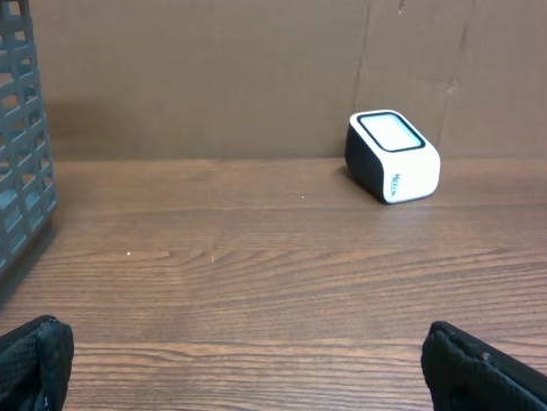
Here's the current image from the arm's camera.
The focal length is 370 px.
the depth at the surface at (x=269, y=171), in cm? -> 58.2 cm
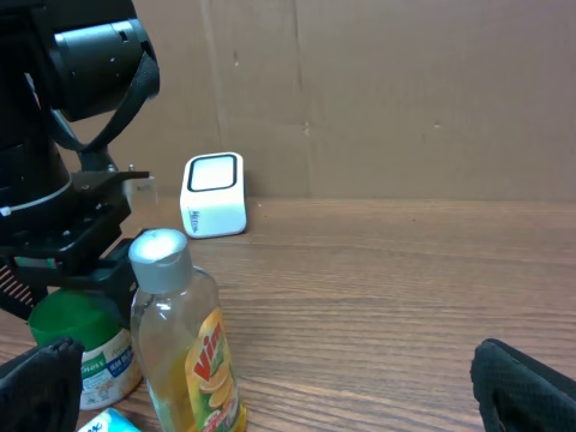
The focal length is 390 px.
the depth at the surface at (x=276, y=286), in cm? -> 43.7 cm
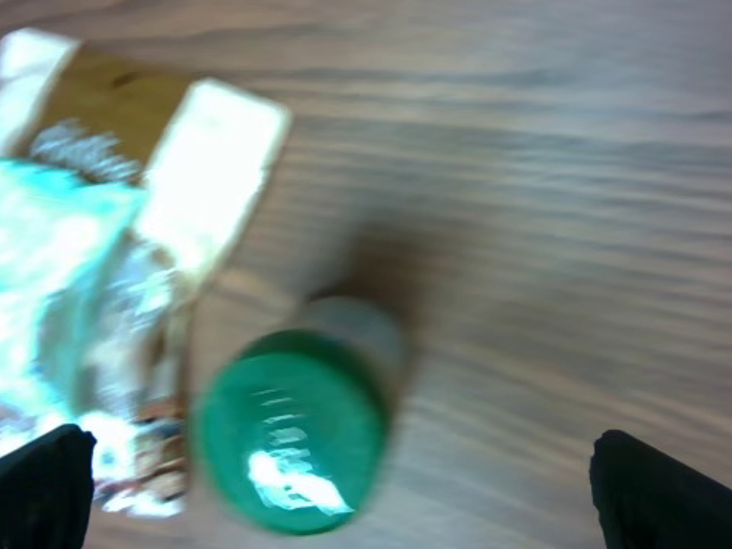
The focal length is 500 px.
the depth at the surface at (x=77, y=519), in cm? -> 8.8 cm
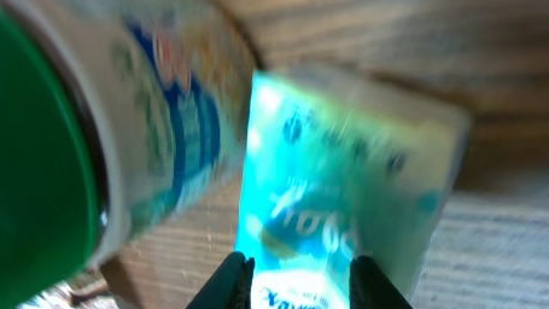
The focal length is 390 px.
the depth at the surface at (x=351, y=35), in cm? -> 10.4 cm
